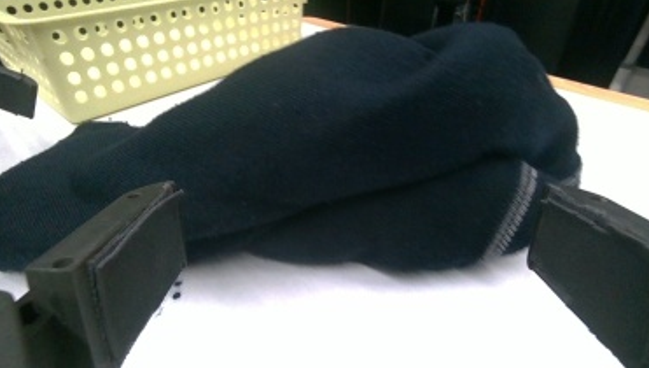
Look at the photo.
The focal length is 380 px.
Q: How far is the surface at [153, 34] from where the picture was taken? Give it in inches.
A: 12.7
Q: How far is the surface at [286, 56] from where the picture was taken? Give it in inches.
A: 6.5
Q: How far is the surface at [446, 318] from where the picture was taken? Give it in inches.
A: 6.7
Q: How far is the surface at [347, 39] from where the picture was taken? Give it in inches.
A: 6.4
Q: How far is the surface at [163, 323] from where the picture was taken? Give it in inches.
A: 6.5
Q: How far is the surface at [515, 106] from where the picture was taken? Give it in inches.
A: 6.3
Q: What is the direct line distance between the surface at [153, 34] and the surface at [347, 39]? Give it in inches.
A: 9.2
